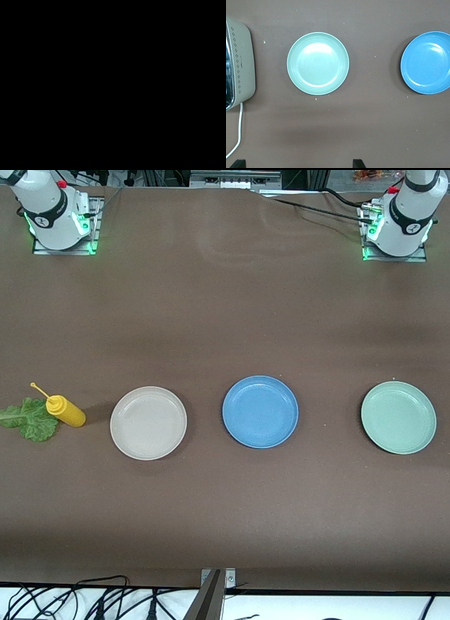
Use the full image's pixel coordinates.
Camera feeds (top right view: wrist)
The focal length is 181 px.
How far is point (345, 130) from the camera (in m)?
0.64
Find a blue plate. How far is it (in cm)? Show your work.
Pixel: (430, 62)
Opposite edges: (429, 31), (429, 94)
Apparent span = 94 − 31 = 63 px
Physical span ≈ 19.8 cm
Depth = focal length × physical span ÷ apparent span = 181 × 19.8 ÷ 63 = 56.9 cm
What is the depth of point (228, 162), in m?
0.67
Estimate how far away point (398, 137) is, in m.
0.64
